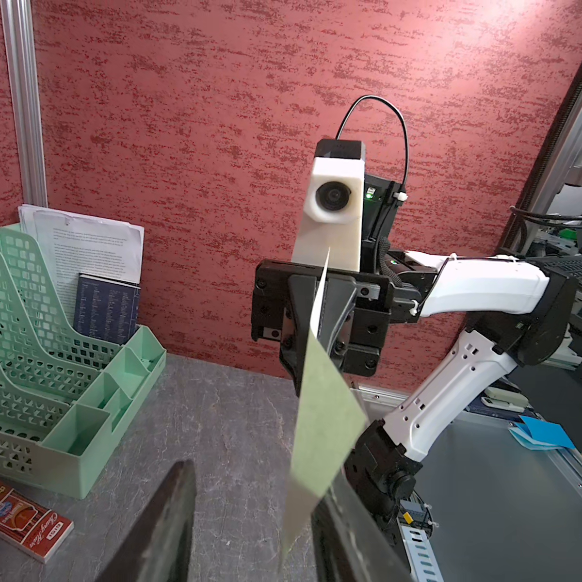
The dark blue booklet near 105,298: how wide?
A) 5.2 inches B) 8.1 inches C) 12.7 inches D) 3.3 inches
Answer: A
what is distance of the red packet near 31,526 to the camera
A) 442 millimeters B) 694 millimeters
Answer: A
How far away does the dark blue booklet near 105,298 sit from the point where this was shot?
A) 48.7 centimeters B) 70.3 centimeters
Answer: B
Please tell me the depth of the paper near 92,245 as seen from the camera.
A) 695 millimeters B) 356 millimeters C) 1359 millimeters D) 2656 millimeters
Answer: A
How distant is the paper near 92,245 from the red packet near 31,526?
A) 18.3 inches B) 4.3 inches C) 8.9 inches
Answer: A
